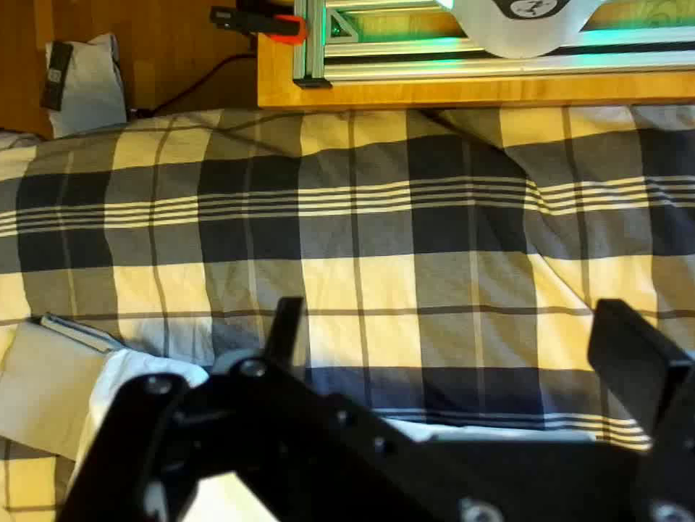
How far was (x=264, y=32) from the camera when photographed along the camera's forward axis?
58.5cm

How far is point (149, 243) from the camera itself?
2.628ft

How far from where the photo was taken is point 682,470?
0.256 ft

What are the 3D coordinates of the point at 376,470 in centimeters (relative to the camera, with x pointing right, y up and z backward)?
(0.4, -3.2, -8.0)

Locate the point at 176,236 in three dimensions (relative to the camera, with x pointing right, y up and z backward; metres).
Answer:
(-0.255, 0.036, -0.790)

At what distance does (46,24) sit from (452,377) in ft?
4.840

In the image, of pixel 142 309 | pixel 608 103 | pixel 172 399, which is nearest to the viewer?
pixel 172 399

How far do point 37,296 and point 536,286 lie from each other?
75.1 centimetres

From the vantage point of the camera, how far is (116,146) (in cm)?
85.0

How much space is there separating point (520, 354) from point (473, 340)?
0.061 metres

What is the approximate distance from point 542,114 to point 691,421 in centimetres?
63.7

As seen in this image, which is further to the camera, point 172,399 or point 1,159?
point 1,159

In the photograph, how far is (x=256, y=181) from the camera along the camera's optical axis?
76.3cm

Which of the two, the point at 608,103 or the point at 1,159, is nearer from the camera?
the point at 608,103

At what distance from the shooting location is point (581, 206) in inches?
25.72

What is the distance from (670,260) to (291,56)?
0.508m

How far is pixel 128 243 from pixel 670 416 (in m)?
0.818

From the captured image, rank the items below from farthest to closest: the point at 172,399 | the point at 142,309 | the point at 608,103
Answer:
the point at 142,309 → the point at 608,103 → the point at 172,399

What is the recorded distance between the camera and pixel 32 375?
82.2 centimetres

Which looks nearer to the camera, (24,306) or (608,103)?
(608,103)

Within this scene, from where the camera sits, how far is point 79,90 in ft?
4.533

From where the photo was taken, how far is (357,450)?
0.084 metres

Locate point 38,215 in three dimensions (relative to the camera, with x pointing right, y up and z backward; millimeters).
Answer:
(-490, 72, -841)
